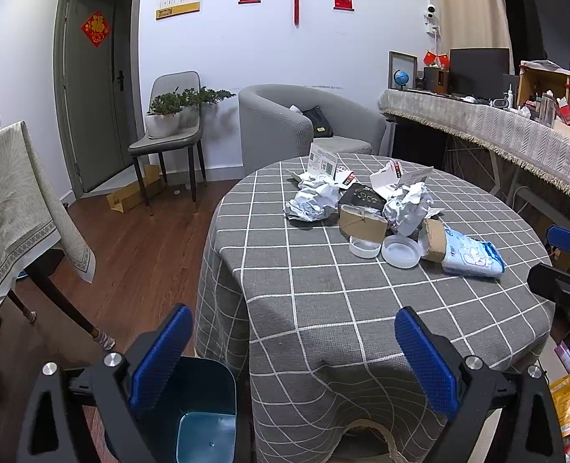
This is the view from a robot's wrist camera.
| closest to lens, pixel x=282, y=318 or pixel x=350, y=360 | pixel x=350, y=360 |
| farthest of pixel x=96, y=205 and pixel x=355, y=195 | pixel x=96, y=205 |
| sensor-to-pixel x=93, y=97 distance (meters) | 1.62 |
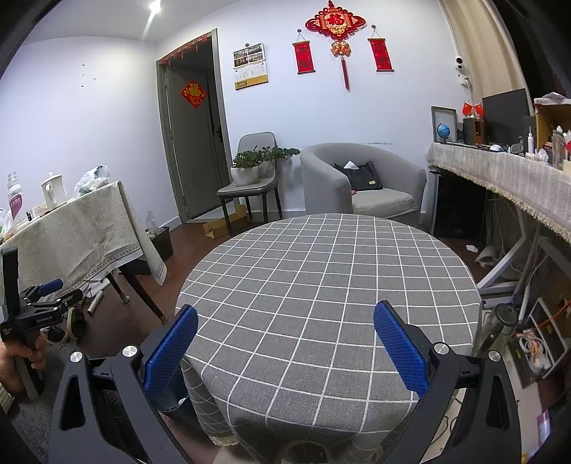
| closest to lens, pixel x=369, y=110 or pixel x=328, y=422 | pixel x=328, y=422 |
| farthest of pixel x=400, y=79 and pixel x=176, y=228 | pixel x=176, y=228 |
| sensor-to-pixel x=182, y=152 distance (meters) | 2.24 |
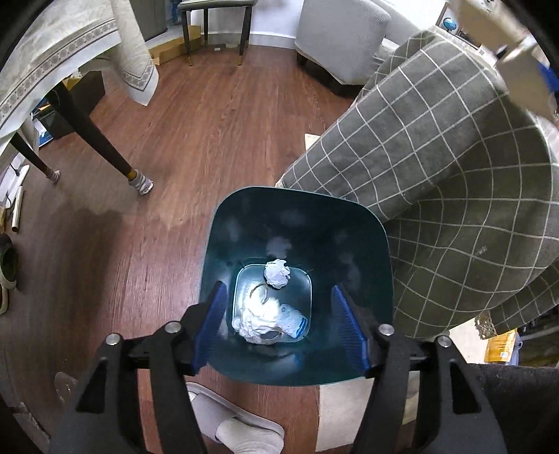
| closest to lens, pixel x=287, y=214 or pixel x=429, y=297 | pixel x=429, y=297 |
| farthest of pixel x=345, y=150 and pixel x=249, y=308 | pixel x=249, y=308 |
| sensor-to-pixel x=209, y=272 distance (meters) | 0.23 |
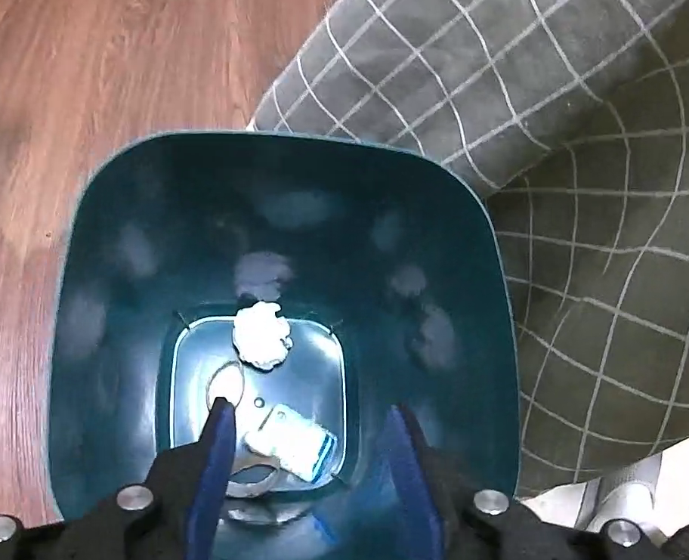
| closest to lens, pixel x=98, y=144 or pixel x=122, y=223 | pixel x=122, y=223 |
| farthest of pixel x=533, y=214 and pixel x=503, y=555 | pixel x=533, y=214 |
| sensor-to-pixel x=27, y=463 distance (meters) | 0.38 |
